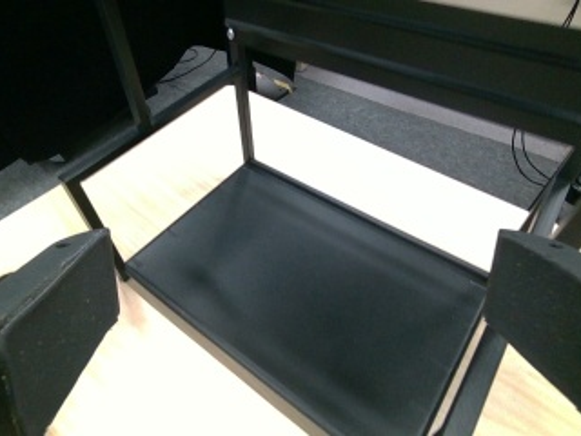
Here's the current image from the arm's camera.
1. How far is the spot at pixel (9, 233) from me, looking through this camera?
It's 40.5 cm away.
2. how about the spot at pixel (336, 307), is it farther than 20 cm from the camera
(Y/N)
Y
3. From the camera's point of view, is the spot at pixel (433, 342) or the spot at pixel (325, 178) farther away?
The spot at pixel (325, 178) is farther.
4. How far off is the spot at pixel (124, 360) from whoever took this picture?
Close to 31.6 cm.
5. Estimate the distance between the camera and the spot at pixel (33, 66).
Roughly 108.7 cm from the viewpoint.
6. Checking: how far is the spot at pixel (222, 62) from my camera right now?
Close to 177.2 cm.
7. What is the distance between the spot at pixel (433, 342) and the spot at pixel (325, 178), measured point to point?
Approximately 21.5 cm.
